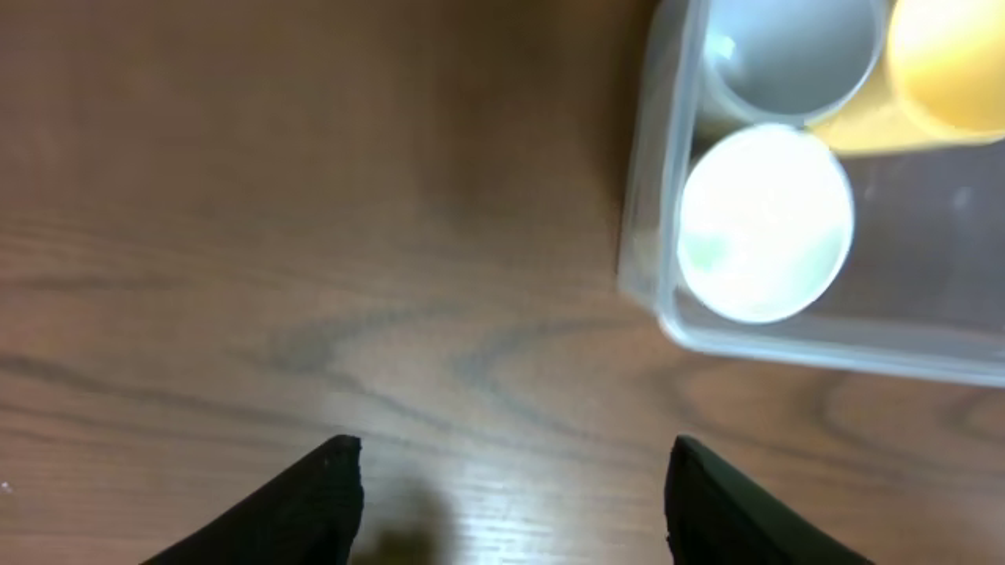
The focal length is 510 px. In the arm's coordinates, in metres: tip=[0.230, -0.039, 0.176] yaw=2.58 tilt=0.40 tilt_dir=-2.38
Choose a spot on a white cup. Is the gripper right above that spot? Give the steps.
White cup: pixel (765, 225)
Spot straight below the gripper: (474, 323)
Error right in the image: about 0.110 m
Error up in the image: about 0.052 m
Image right, in the arm's axes = (cos(yaw), sin(yaw)) = (cos(2.58), sin(2.58)) = (-0.846, 0.533)
Image up, in the arm's axes = (-sin(yaw), cos(yaw)) = (-0.533, -0.846)
Move = error right * image right + error up * image up = 0.110 * (-0.846, 0.533) + 0.052 * (-0.533, -0.846) = (-0.121, 0.015) m
Goal = tip + move = (0.230, -0.039) + (-0.121, 0.015) = (0.109, -0.024) m
Length of the move = sqrt((-0.121)^2 + 0.015^2) = 0.122 m
Lined up (within 0.02 m)? 0.122 >= 0.02, so no
